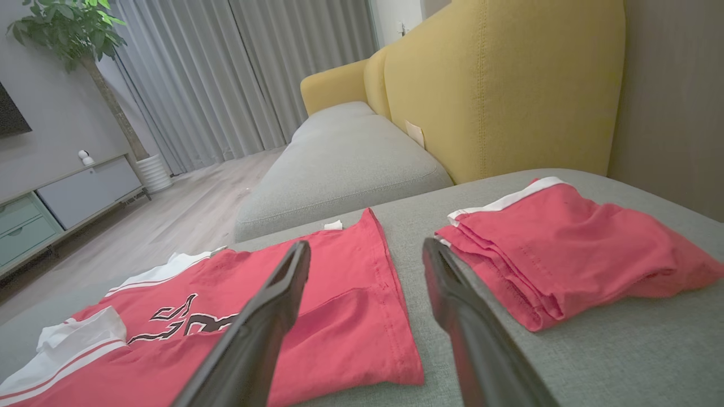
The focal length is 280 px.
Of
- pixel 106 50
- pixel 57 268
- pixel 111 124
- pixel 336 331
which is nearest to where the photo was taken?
pixel 336 331

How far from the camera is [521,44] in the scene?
465 mm

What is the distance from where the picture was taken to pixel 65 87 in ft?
8.02

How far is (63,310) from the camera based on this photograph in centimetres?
41.6

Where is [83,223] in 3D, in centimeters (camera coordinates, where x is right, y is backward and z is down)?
(-209.9, -202.1, -1.8)

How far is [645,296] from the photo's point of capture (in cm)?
19.3

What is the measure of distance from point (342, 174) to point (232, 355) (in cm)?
66.4

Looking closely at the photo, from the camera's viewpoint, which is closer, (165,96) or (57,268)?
(57,268)

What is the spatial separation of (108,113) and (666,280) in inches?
163.40

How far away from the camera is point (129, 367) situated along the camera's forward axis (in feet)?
0.80

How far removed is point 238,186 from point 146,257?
1.01 metres

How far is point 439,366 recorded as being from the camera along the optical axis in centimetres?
19.5

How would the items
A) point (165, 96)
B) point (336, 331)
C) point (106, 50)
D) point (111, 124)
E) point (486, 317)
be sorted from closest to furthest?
point (486, 317) → point (336, 331) → point (106, 50) → point (111, 124) → point (165, 96)

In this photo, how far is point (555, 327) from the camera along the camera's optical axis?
0.20 meters

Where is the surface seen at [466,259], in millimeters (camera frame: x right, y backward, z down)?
(101, -270, 32)

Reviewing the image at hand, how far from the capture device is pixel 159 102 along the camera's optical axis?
11.085ft

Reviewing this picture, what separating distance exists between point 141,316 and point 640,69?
33.95 inches

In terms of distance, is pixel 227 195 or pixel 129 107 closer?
pixel 227 195

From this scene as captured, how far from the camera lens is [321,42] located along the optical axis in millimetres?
3244

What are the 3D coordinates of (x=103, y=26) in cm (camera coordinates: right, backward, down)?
(-241.6, -244.0, -186.4)

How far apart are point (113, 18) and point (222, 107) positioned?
1244 mm

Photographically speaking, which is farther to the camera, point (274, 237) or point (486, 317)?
point (274, 237)

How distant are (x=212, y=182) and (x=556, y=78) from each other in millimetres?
2944
